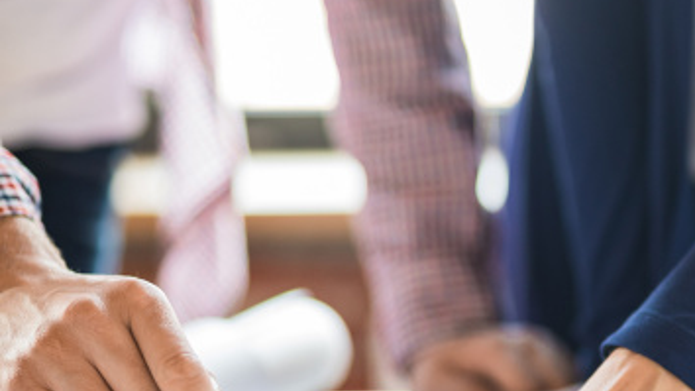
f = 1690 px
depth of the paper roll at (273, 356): 1.20 m
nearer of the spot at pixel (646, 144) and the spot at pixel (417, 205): the spot at pixel (646, 144)
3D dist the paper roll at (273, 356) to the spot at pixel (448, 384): 0.14 m
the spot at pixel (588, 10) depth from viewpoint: 1.14 m
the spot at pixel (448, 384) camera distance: 1.25 m
